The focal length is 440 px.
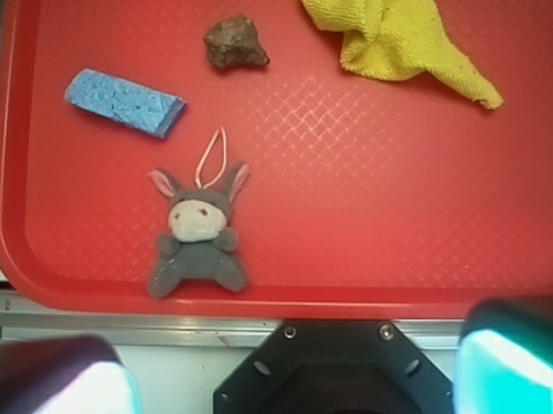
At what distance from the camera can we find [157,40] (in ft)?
0.971

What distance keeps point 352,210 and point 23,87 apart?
0.234m

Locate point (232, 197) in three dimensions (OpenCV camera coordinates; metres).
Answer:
(-0.028, -0.006, 0.282)

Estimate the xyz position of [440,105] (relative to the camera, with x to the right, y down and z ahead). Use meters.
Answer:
(0.108, -0.067, 0.285)

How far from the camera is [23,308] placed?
0.942 ft

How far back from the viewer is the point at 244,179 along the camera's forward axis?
0.283 meters

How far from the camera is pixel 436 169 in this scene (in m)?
0.283

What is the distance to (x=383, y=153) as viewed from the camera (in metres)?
0.284

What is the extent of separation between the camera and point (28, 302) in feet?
0.942

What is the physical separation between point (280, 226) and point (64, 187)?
145 millimetres

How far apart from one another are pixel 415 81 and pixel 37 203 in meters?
0.263

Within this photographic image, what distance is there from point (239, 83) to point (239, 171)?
6.0 cm

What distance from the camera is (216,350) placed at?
0.286 metres

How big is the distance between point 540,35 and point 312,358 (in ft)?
0.872

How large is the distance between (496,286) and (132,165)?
0.251m

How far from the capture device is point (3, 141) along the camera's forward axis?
283 millimetres

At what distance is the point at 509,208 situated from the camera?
279 millimetres

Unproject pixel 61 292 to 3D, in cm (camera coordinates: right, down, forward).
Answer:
(-13.6, 5.4, 27.9)
